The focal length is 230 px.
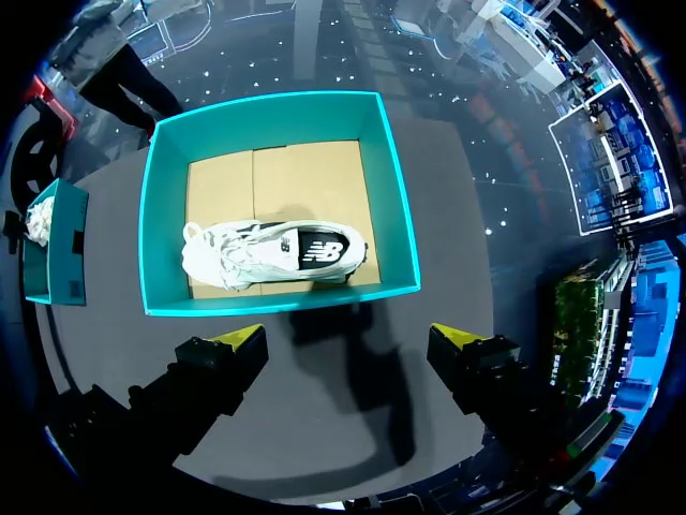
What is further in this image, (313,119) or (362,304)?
(362,304)

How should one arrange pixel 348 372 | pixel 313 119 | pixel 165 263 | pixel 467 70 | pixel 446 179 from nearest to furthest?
pixel 165 263 → pixel 313 119 → pixel 348 372 → pixel 446 179 → pixel 467 70

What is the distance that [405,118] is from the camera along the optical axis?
1.548 feet

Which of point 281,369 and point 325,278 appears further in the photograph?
point 281,369

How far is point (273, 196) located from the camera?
0.386 m

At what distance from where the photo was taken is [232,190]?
373 millimetres

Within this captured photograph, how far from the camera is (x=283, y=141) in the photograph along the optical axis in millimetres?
383

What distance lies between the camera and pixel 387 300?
40.3cm

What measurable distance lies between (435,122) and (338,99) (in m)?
0.317

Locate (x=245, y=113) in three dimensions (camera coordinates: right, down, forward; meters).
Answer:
(-0.160, -0.210, 0.286)

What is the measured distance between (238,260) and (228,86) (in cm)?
45.8

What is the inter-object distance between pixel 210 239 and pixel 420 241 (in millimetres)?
374

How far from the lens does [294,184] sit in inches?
15.57

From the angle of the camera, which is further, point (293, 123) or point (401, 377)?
point (401, 377)

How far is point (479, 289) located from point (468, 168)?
0.959 feet

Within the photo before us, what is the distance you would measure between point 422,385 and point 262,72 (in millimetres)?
826

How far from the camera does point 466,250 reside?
0.450 m

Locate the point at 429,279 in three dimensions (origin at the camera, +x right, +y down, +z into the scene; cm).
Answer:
(15.9, 6.3, 42.4)

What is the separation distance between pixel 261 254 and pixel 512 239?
2.143ft

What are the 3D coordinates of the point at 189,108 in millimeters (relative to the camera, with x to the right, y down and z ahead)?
(-390, -339, 378)

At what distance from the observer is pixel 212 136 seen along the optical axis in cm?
31.3

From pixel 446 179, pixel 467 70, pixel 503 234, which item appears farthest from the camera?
pixel 467 70

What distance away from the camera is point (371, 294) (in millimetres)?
255
